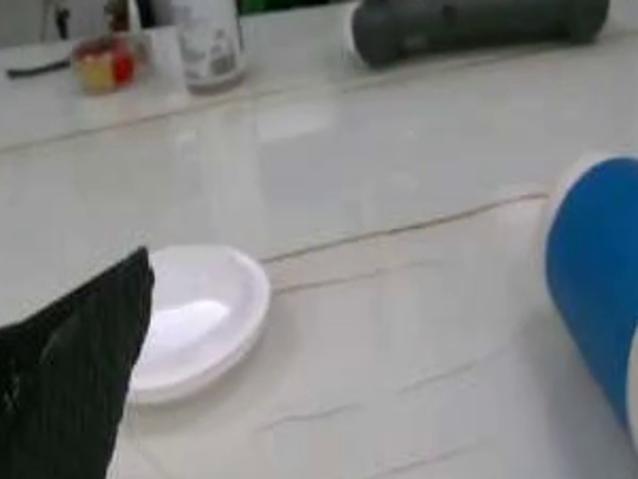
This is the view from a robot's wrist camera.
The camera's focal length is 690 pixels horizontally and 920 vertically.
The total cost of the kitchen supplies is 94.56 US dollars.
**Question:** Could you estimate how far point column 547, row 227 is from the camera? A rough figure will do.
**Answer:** ~0.29 m.

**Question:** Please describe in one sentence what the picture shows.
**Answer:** The picture shows a glossy, pale surface with brown veins, on which rest a shallow white dish, a blue and white rounded object, a dark cylindrical object and several small items in the background, with a dark gripper finger at the left edge.

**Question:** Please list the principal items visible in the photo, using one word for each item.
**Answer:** Dish, cylinders, container, surface

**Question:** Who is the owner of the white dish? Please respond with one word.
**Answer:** Unknown

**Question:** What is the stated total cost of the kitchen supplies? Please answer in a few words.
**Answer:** 94.56 US dollars

